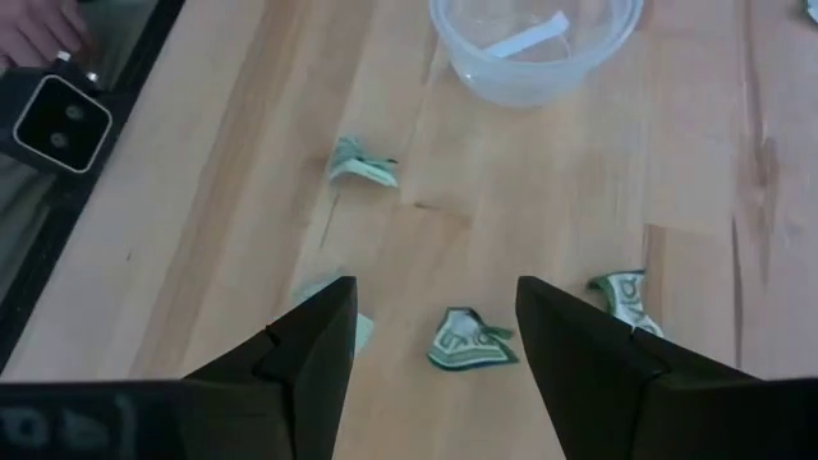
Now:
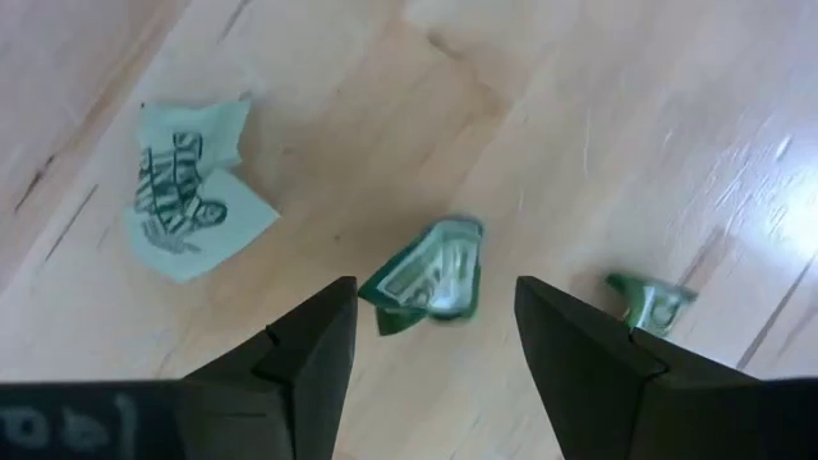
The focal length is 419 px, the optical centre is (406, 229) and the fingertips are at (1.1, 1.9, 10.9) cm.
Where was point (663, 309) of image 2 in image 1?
[626, 285]
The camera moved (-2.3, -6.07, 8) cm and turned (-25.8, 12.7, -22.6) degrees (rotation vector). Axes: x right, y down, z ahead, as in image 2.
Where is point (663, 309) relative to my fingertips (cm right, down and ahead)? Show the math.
Match in image 1: (626, 285)
Lens distortion: small
Corrected for the turn = (626, 285) rotated by (25.8, -12.7, 22.6) degrees = (521, 158)
Parallax in y = 158 - 309 = -151 px
Pixels from centre = 158 - 229 = -71 px
Depth = (focal length × move down - pixels from centre × move ahead) / parallax = (419 × (-6.07) - (-71) × 8) / (-151) = (-2543.33 - (-568)) / (-151) = -1975.33 / (-151) = 13.1 cm
Right of the camera = (x - centre x) × depth / focal length = (663 - 406) × 13.1 / 419 = 8.0 cm
Down from the camera = (y - centre y) × depth / focal length = (309 - 229) × 13.1 / 419 = 2.5 cm
Offset = (right, down, depth) - fingertips = (8.0, 2.5, 13.1) - (1.1, 1.9, 10.9) = (6.9, 0.6, 2.2) cm
Is that point where the fingertips would close? no
